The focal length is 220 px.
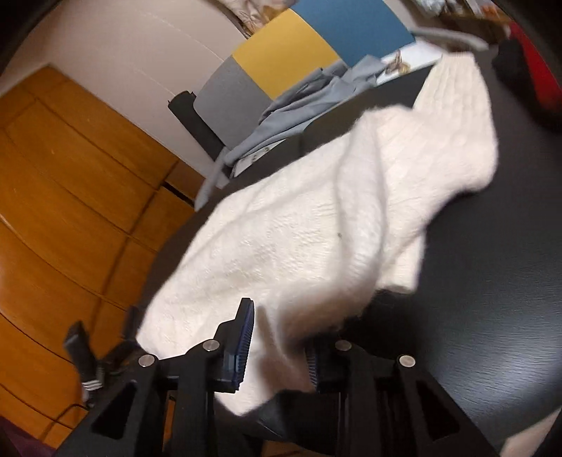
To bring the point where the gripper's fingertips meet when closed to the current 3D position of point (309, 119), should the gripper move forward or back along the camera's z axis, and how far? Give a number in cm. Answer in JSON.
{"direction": "forward", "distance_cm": 53.7}

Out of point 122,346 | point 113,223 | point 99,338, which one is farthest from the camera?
point 113,223

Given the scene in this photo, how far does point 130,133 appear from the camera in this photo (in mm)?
1170

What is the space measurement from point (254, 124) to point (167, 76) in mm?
771

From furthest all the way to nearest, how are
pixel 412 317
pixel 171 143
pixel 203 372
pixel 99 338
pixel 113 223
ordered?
pixel 171 143 > pixel 113 223 > pixel 99 338 > pixel 412 317 > pixel 203 372

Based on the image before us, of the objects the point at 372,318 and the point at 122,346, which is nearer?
the point at 372,318

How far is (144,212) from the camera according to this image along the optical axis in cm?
115.9

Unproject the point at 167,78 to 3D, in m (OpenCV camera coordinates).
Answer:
(-0.699, -1.097, 0.952)

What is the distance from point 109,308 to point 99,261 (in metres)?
0.260

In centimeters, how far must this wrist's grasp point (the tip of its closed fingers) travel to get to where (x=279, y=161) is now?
37.2

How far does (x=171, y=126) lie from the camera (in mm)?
1263

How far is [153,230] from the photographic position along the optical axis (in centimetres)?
118.3

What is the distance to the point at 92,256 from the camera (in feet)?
2.785

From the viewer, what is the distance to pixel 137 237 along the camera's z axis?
1092 mm

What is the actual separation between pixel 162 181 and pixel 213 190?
65.5cm

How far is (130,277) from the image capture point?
3.285 feet

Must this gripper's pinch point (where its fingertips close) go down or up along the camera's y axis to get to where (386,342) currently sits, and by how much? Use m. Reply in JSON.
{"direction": "down", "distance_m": 0.030}

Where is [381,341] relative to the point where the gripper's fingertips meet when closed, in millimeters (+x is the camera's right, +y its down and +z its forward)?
(75, 30, 1)

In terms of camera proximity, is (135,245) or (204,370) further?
(135,245)

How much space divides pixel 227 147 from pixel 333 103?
2.275 ft

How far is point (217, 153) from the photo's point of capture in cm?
123.4

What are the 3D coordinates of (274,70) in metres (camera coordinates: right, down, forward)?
(-0.002, -0.791, 0.733)

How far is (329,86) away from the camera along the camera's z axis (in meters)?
0.658

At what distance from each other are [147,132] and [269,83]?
1104mm

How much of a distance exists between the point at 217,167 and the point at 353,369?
1088mm

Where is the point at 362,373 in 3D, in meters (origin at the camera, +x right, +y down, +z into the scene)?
(0.031, 0.044, 0.063)
